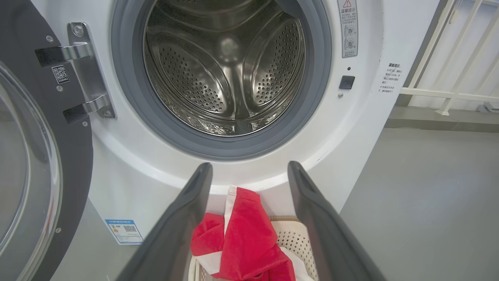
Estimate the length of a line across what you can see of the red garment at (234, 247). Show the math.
Real size ≈ 16.6 cm
Edge pixels: (201, 264), (273, 229)
Size in the image = sqrt((273 - 201)^2 + (264 - 229)^2) = 80 px
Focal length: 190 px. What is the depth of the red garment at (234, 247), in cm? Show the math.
Depth = focal length * real size / size in the image = 190 * 16.6 / 80 = 39.4 cm
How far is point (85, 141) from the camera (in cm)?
27.8
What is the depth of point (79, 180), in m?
0.273
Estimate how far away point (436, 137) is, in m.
1.241
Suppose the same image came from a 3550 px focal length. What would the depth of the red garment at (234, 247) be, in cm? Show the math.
Depth = focal length * real size / size in the image = 3550 * 16.6 / 80 = 736.6 cm
